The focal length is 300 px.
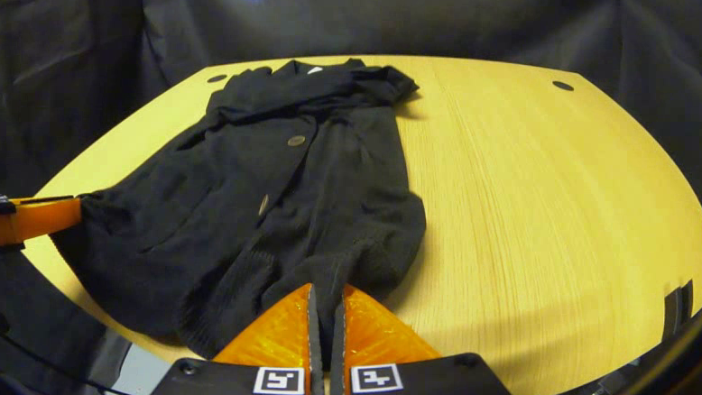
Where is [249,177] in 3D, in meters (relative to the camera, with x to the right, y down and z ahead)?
(-0.104, -0.024, 0.294)

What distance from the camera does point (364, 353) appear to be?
0.293 feet

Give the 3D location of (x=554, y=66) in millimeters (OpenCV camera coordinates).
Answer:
(670, -457, 698)

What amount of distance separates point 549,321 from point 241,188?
306 millimetres

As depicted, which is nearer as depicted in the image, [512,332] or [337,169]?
[512,332]

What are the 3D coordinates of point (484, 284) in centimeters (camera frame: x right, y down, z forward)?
(10.1, 7.3, 19.8)

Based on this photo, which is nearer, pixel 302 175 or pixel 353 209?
pixel 353 209

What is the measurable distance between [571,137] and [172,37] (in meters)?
1.14

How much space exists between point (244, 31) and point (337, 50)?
303mm

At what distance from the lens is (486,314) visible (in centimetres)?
17.9

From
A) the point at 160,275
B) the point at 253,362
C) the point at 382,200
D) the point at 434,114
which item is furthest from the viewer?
the point at 434,114

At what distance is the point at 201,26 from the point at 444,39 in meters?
0.77

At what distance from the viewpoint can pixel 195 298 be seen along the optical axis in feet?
0.57

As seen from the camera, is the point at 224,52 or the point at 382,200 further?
the point at 224,52

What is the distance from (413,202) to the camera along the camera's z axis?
252 mm

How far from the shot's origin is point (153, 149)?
369 mm

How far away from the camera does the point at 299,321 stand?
11.0 cm

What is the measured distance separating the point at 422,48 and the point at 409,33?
62 mm

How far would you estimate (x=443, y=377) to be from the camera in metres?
0.07

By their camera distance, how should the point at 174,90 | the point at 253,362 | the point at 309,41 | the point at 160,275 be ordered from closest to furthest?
the point at 253,362
the point at 160,275
the point at 174,90
the point at 309,41

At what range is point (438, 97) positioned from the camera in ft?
1.47

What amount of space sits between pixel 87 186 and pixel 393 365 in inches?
18.27

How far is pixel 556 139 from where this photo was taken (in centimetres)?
33.4
